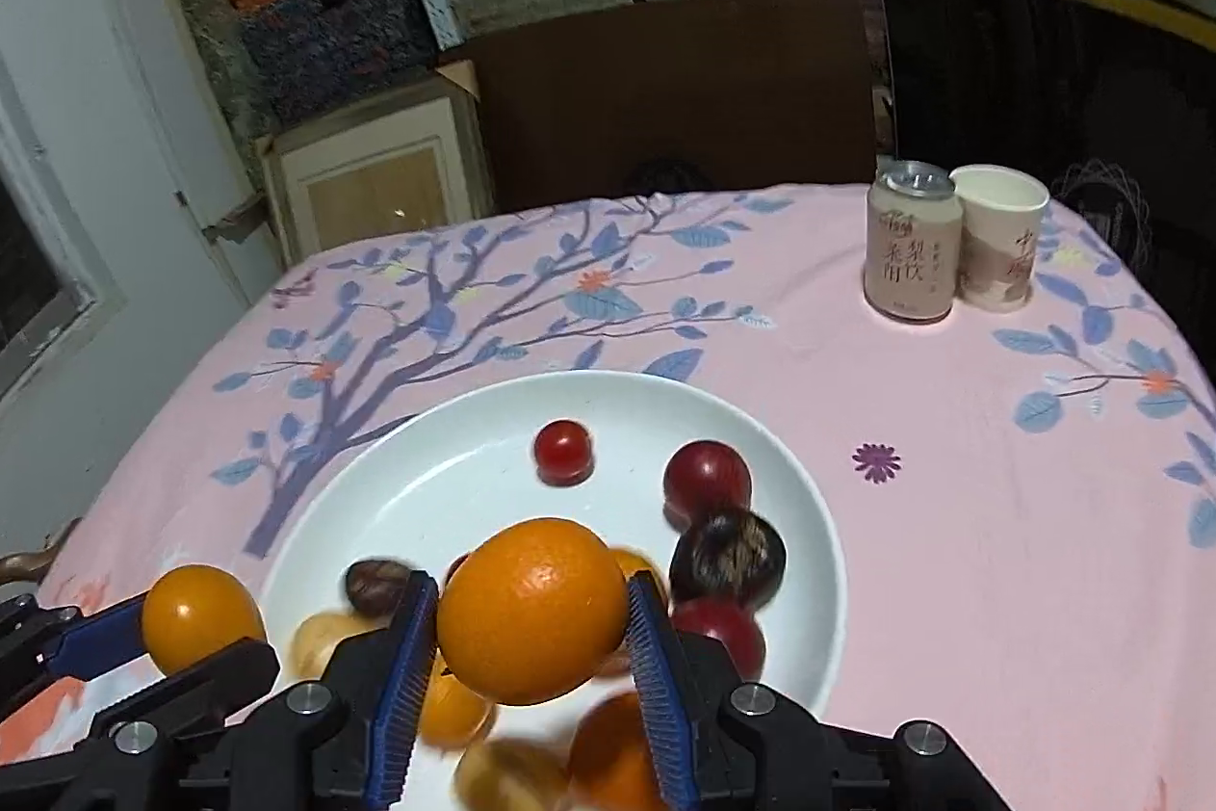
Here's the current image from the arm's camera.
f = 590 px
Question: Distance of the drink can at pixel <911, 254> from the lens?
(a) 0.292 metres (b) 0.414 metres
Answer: (a) 0.292 metres

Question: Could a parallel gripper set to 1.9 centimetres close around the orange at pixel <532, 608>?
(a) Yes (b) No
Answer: (b) No

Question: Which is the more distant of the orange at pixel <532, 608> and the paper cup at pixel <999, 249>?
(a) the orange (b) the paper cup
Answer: (b) the paper cup

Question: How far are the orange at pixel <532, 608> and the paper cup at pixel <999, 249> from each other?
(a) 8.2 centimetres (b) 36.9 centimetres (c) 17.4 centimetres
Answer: (b) 36.9 centimetres

